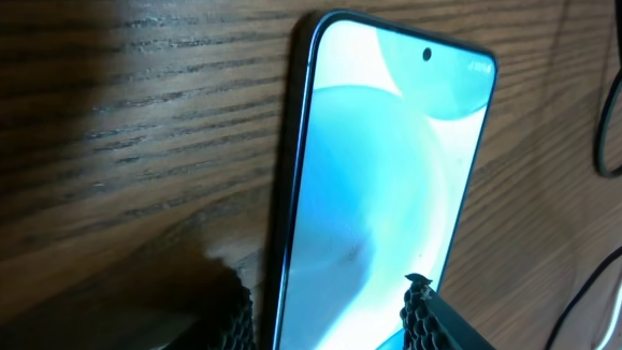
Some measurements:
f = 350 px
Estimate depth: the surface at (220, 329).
0.072m
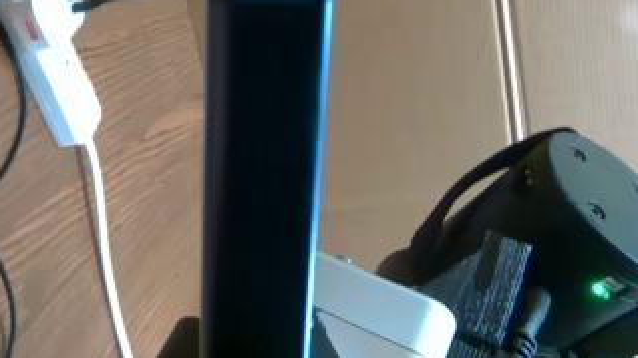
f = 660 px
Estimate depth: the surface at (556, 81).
0.943m
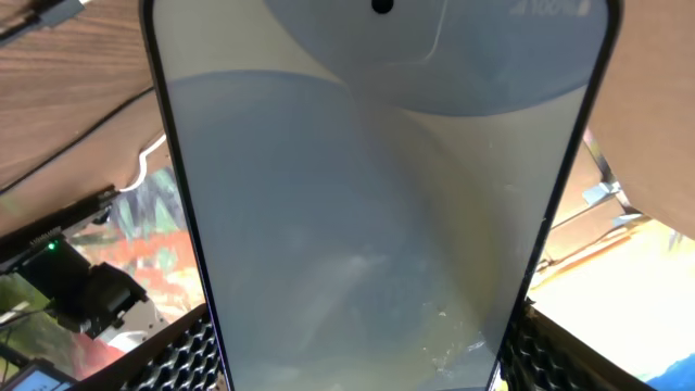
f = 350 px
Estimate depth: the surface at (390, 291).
0.080m
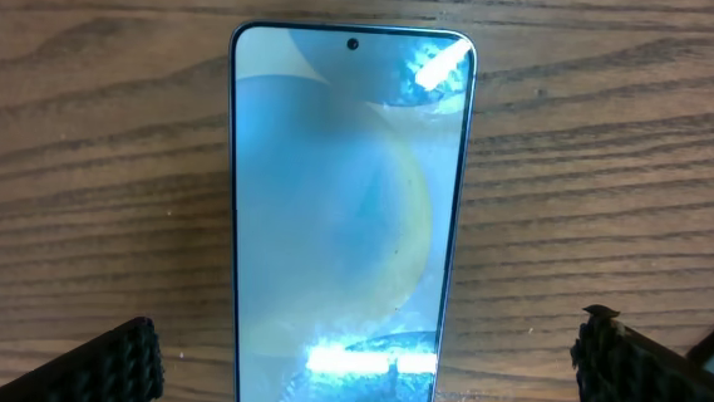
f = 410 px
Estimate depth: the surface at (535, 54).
0.130m
